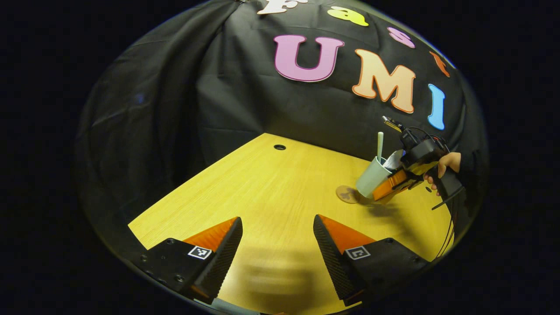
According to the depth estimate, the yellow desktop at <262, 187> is 35.7 cm from the camera.
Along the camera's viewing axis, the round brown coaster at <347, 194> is 37.4 cm out.
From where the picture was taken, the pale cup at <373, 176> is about 28.2 cm away.
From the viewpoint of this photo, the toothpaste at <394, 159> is 25.4 cm away.
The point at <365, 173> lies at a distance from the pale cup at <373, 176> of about 3.4 cm.
